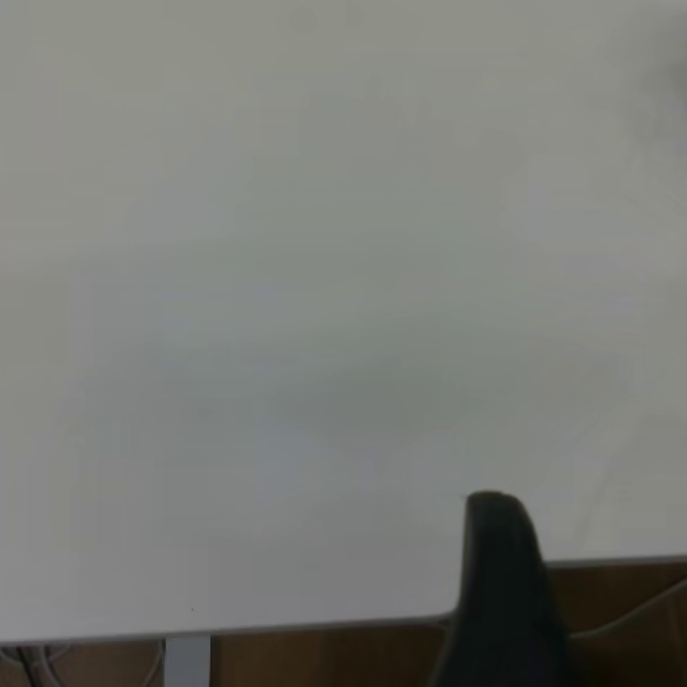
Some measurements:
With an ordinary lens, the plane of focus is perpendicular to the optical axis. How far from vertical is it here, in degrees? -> 64
